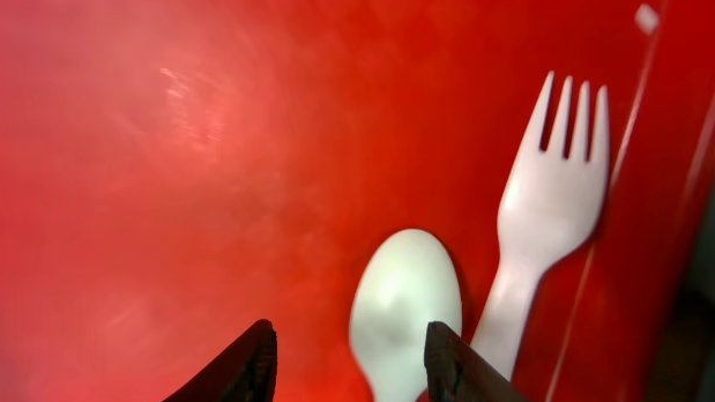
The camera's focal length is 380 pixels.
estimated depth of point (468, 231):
0.12 metres.
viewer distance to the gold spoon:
Can't see any gold spoon.
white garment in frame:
No.
